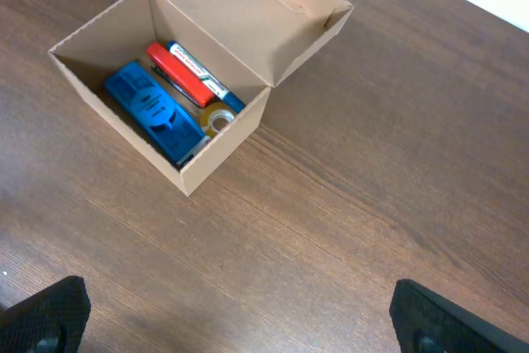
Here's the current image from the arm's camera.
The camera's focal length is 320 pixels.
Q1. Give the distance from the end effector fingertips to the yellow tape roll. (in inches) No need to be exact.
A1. Around 13 inches.

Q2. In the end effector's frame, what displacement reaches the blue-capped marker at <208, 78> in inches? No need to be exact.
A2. Left: 2 inches / up: 1 inch / forward: 13 inches.

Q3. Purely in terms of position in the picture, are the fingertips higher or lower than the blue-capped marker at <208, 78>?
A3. In the picture, the fingertips appear lower than the blue-capped marker at <208, 78>.

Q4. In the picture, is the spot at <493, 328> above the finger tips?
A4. No.

